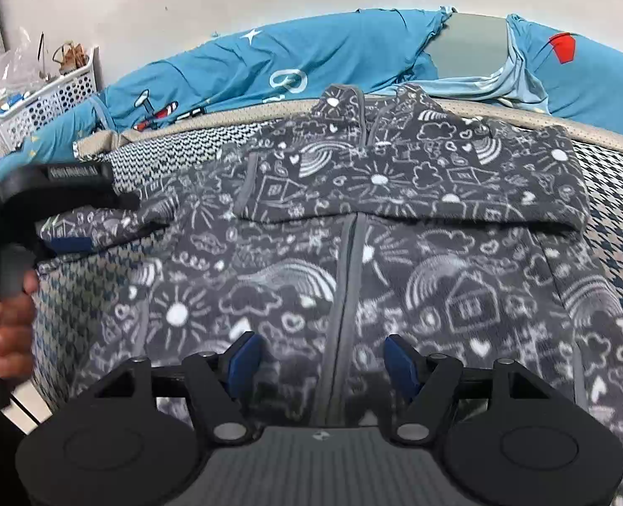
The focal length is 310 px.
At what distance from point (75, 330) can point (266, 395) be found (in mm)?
217

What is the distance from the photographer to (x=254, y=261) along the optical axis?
244 millimetres

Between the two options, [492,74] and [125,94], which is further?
[125,94]

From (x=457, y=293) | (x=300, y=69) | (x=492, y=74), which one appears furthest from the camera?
(x=300, y=69)

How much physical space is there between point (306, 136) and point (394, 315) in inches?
10.35

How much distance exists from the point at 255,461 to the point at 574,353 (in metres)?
0.168

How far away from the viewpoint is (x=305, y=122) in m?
0.369

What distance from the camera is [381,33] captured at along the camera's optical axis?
39.7 centimetres

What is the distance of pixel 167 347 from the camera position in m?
0.180

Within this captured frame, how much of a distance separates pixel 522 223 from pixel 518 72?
12.40 inches

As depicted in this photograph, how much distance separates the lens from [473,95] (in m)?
0.374

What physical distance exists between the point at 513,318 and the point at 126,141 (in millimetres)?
851

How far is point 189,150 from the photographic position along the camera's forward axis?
484 mm

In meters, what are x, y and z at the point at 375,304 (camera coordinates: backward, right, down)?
(-0.188, 0.039, 0.032)

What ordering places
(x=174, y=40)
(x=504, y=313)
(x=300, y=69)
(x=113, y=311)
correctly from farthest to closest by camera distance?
(x=174, y=40) > (x=300, y=69) > (x=113, y=311) > (x=504, y=313)

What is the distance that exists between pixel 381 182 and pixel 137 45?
2.720 ft

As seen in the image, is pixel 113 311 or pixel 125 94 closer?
pixel 113 311

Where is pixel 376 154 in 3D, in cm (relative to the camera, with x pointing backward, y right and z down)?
(-30.3, 6.5, -10.0)

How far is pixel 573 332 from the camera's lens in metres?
0.126

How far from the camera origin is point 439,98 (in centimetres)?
40.1

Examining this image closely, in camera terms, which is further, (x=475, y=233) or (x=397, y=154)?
(x=397, y=154)

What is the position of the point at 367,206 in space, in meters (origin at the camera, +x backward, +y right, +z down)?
(-0.241, 0.044, -0.037)

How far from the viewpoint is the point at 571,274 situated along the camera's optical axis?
0.506 feet
